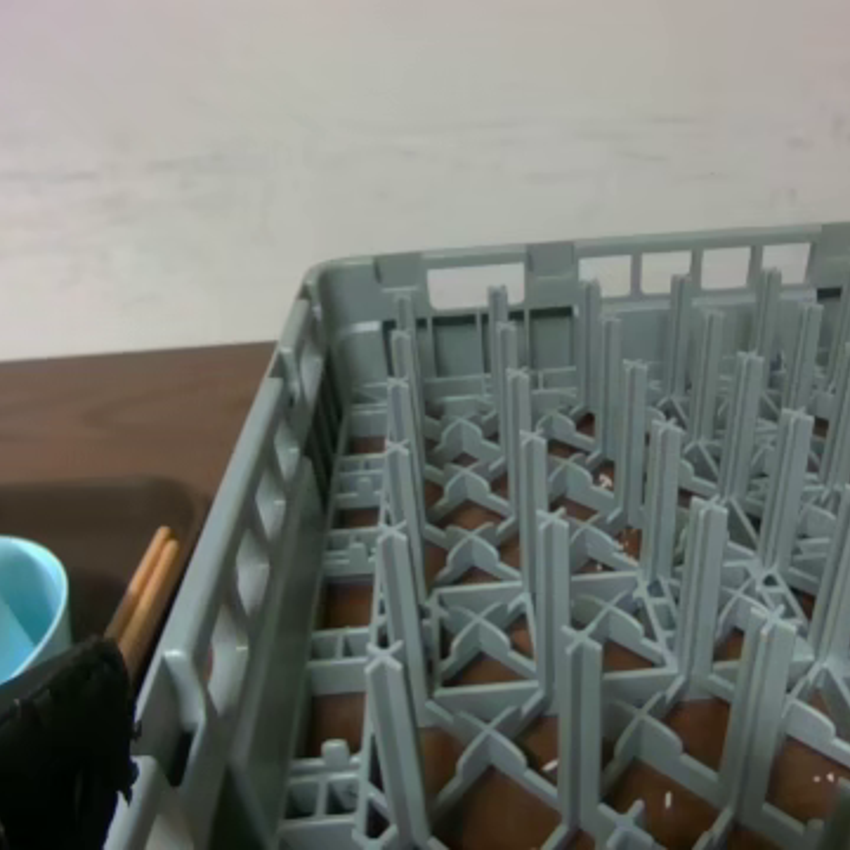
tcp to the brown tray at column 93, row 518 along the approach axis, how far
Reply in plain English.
Estimated 28.2 centimetres.
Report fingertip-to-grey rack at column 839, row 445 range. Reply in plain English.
Close to 33.2 centimetres.
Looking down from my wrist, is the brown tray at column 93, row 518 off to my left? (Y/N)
Y
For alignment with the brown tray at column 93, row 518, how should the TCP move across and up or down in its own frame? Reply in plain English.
Go 21.9 centimetres left and 14.9 centimetres down.
